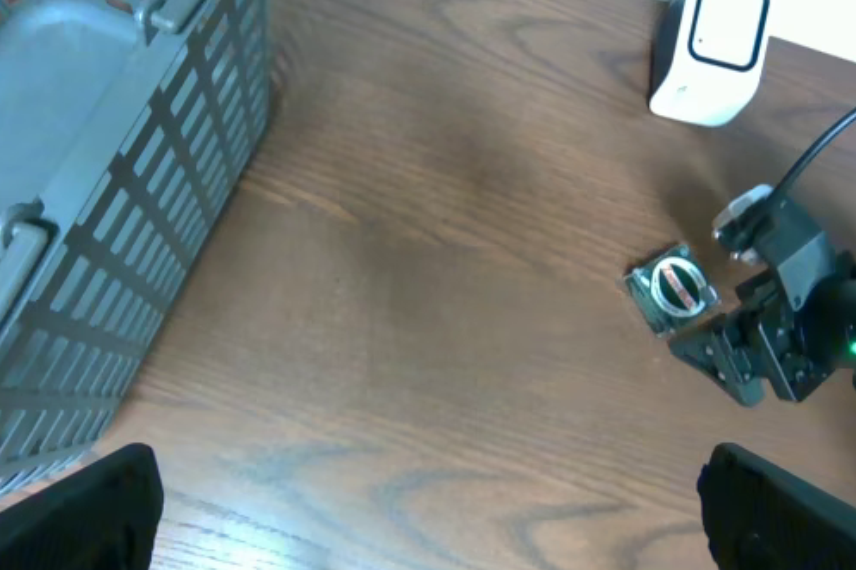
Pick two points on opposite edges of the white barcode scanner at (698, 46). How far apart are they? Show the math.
Actual size ≈ 10.5 cm
Edge pixels: (655, 37), (761, 60)
Size in the image = √((761 - 655)² + (60 - 37)²) = 108 px
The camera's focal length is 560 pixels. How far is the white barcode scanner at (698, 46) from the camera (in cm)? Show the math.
Distance from the camera = focal length × actual size / size in the image = 560 × 10.5 / 108 = 54.4 cm
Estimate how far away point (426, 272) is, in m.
0.505
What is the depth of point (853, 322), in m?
0.339
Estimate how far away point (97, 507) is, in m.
0.082
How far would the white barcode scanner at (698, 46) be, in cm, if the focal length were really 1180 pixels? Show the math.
Distance from the camera = focal length × actual size / size in the image = 1180 × 10.5 / 108 = 114.7 cm
